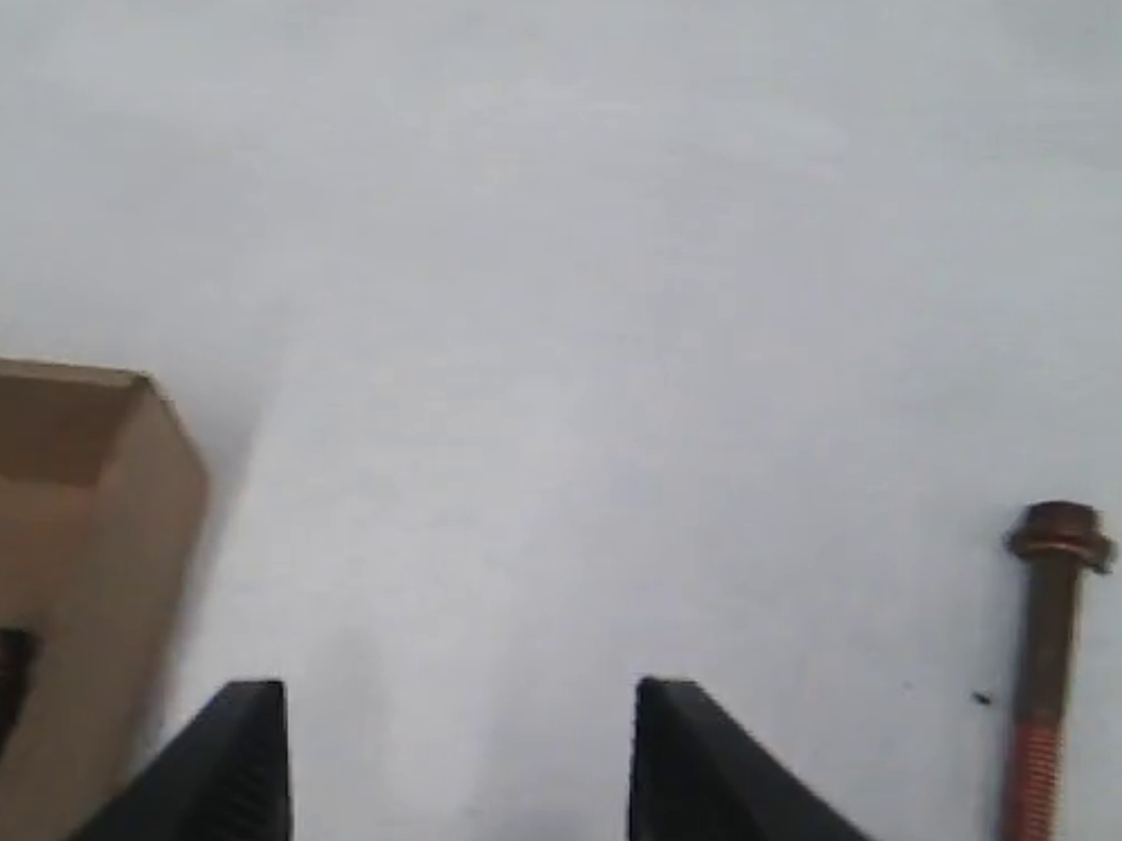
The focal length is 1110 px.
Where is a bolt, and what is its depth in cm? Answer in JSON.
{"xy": [1060, 540], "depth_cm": 24.2}
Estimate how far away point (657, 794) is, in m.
0.106
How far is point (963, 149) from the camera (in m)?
0.304
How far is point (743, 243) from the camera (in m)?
0.295
